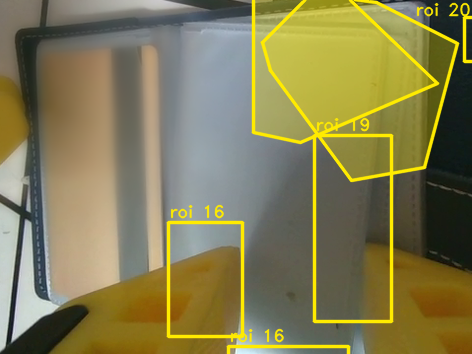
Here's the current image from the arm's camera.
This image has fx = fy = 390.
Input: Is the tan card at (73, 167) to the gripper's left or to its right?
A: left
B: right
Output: A
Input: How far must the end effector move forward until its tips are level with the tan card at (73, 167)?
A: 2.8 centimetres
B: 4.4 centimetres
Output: B
